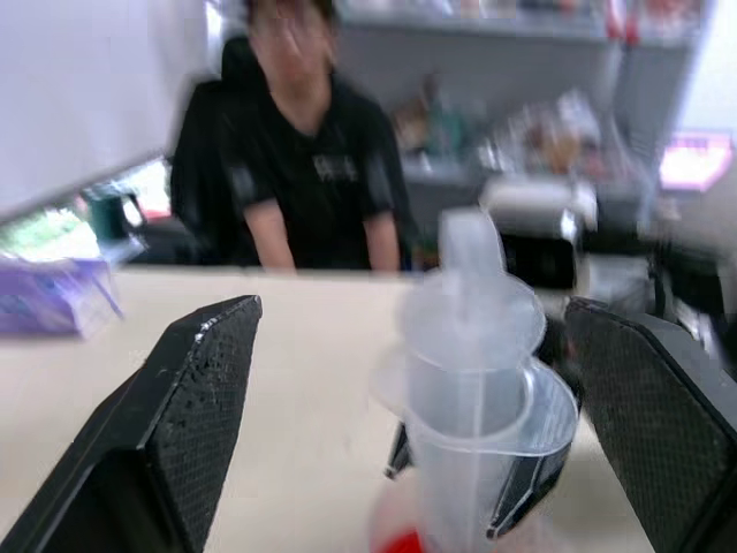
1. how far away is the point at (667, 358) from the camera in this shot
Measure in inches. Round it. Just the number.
3
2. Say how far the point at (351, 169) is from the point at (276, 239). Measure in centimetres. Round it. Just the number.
23
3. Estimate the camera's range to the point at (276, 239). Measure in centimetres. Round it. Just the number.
102
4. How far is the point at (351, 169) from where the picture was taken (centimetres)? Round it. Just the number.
99
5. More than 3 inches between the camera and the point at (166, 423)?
nope
